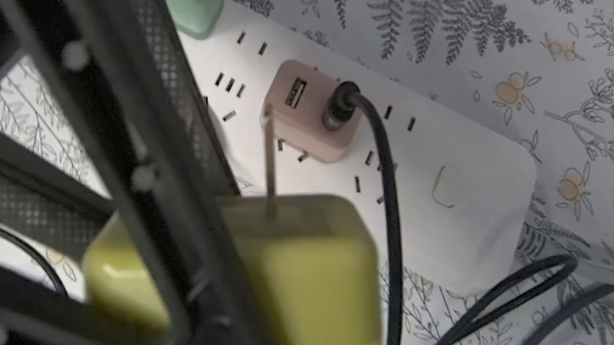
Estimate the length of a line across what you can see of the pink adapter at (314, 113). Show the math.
Actual size ≈ 4.1 cm
Opposite edges: (268, 91), (356, 133)
Apparent size = √((356 − 268)² + (133 − 91)²) = 98 px
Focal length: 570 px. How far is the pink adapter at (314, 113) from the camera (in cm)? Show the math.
Distance from the camera = focal length × actual size ÷ apparent size = 570 × 4.1 ÷ 98 = 23.8 cm
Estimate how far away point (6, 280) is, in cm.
7.3
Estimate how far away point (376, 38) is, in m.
0.338
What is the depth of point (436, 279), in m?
0.280
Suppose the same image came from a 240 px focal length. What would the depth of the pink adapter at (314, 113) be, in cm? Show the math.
Distance from the camera = focal length × actual size ÷ apparent size = 240 × 4.1 ÷ 98 = 10.0 cm
